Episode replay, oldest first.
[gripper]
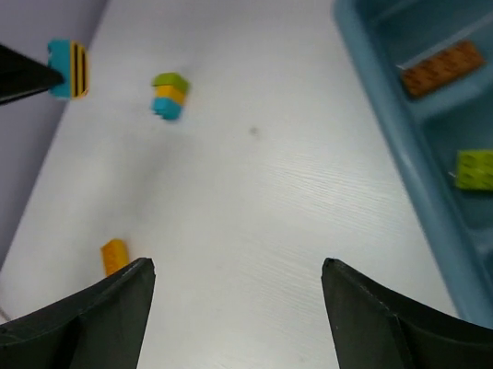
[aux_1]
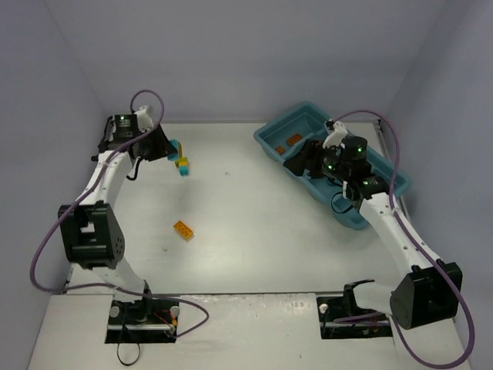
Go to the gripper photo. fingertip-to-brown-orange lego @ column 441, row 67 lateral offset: right by 19.3 centimeters
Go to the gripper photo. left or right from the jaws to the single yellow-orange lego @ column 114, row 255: left
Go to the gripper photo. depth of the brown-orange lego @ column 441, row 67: 34.0 centimeters
